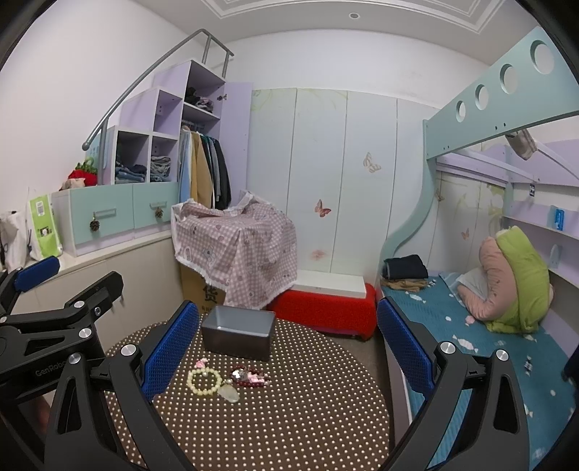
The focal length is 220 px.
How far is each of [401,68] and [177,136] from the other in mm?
1841

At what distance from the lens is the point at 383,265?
155.8 centimetres

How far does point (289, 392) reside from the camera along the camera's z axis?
13.18 inches

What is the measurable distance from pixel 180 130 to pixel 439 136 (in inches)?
67.54

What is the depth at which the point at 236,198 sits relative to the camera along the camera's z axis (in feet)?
5.814

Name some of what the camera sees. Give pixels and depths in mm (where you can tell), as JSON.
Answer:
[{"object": "bracelet", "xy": [205, 379]}, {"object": "box", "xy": [238, 333], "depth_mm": 402}, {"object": "pendant", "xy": [229, 393], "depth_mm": 313}]

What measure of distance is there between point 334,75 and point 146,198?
5.465 feet

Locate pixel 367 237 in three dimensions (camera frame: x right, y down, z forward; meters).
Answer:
(0.642, -0.030, 1.664)

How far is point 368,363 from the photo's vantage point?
4.118 ft

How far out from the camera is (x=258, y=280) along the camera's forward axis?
3.986 feet

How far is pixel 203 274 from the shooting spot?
1.130 metres

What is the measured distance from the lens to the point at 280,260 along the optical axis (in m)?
1.532

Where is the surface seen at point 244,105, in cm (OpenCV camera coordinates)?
(-34.4, -113.7, 160.0)

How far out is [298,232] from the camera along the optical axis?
1.794m

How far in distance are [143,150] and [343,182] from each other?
4.575ft

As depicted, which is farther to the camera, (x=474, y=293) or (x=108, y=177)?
(x=474, y=293)

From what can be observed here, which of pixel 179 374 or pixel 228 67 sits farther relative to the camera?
pixel 228 67

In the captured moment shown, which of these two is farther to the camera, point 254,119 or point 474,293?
point 254,119
